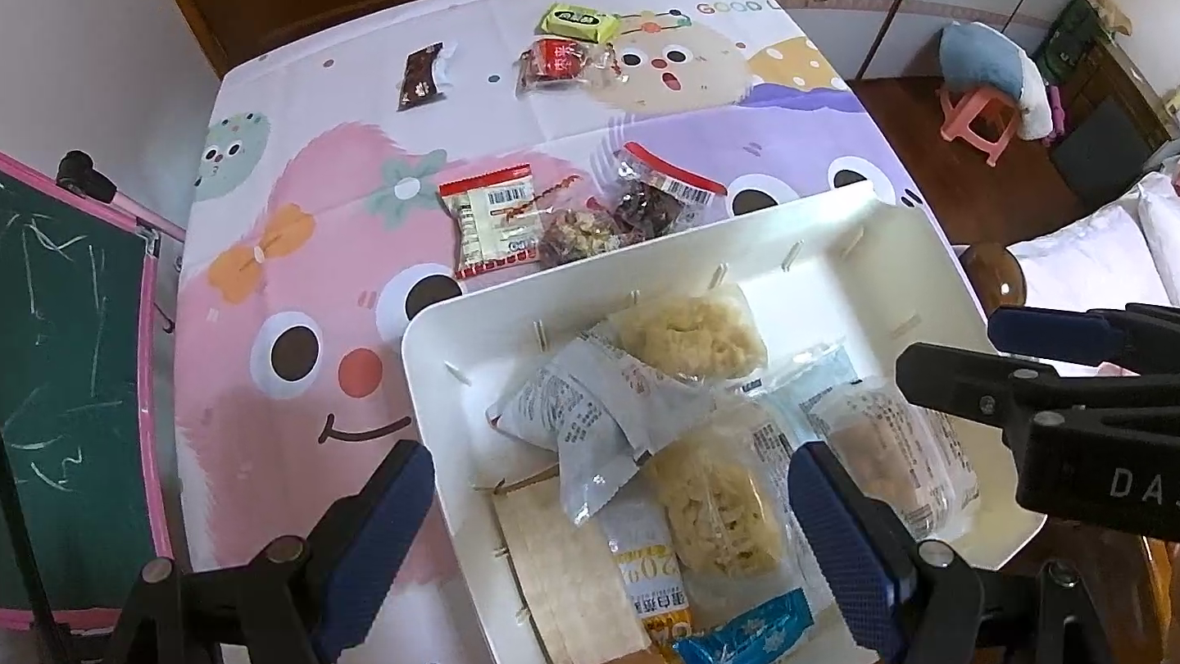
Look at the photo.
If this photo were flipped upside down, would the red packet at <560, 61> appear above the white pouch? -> no
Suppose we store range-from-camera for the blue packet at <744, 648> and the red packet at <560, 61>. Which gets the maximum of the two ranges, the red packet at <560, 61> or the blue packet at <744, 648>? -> the red packet
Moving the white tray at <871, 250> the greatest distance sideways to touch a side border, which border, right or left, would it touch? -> left
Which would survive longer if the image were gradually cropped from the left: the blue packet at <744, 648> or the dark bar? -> the blue packet
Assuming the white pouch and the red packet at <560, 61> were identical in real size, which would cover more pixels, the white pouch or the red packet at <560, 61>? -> the white pouch
